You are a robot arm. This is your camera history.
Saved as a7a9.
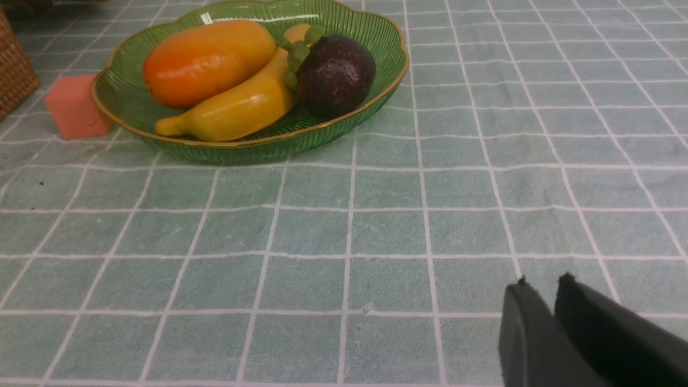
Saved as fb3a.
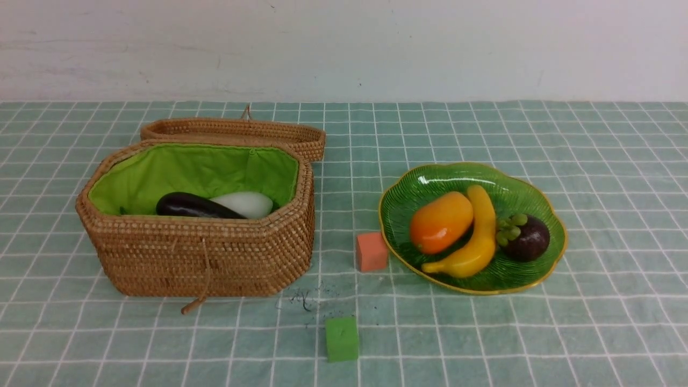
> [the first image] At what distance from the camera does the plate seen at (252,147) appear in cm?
32.1
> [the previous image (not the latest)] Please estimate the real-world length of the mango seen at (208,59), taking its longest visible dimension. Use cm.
10.7
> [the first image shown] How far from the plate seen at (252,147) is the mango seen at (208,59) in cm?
9.4
